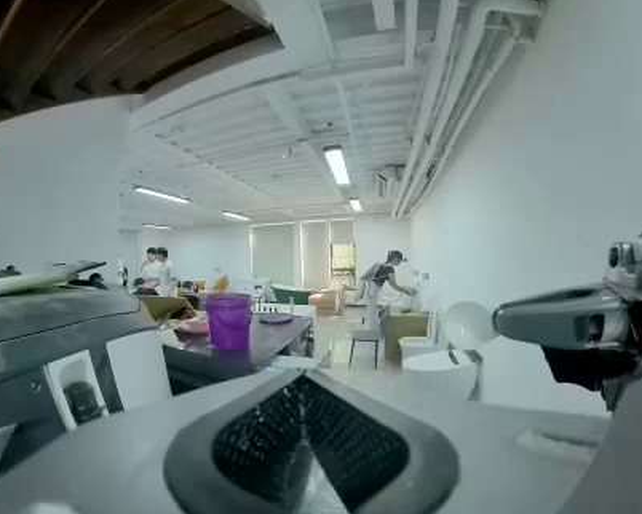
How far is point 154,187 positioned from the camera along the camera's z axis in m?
3.699

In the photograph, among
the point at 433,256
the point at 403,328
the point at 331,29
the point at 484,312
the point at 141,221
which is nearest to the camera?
the point at 484,312

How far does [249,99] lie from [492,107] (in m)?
1.987

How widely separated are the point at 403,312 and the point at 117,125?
144.89 inches

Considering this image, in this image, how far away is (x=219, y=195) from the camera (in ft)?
14.540

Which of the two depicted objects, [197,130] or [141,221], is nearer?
[197,130]

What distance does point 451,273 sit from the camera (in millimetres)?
2789

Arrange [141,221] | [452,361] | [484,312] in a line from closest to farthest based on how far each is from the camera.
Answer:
[484,312] → [452,361] → [141,221]

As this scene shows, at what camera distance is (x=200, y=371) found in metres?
0.632

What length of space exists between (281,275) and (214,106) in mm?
3604

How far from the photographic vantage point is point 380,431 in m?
0.063

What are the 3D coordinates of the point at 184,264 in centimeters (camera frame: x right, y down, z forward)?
(-295.1, 17.0, 475.2)

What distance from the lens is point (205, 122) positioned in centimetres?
211.7

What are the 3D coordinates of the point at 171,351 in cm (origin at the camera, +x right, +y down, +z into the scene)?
(-47.4, 31.2, 66.5)

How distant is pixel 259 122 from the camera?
7.346 feet

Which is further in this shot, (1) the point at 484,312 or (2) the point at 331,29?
(2) the point at 331,29

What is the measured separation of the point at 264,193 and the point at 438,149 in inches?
128.25

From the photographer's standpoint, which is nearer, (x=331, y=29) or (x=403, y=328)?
(x=331, y=29)

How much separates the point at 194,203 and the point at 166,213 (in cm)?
69.5

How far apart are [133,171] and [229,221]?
2192 mm

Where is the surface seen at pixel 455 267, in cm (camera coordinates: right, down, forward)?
(155.1, 12.4, 262.4)

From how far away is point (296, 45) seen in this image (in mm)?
1089

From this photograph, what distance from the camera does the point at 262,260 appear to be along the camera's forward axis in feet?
16.399
